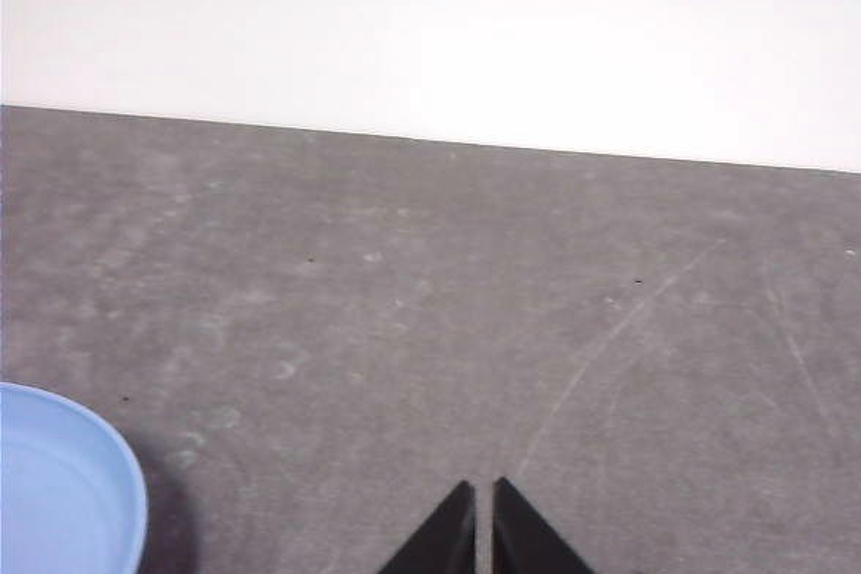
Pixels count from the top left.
Prompt: Along the approach vector, what's the offset from the TCP to the blue plate at column 73, row 481? Use a full sentence.
Response: Along the gripper's pointing direction, the blue plate at column 73, row 481 lies ahead of the fingertips by 117 millimetres.

Prompt: side-to-side offset of the blue plate at column 73, row 481 from fingertips
Use a full sentence.
Response: With respect to the gripper tips, the lateral displacement of the blue plate at column 73, row 481 is 159 millimetres left.

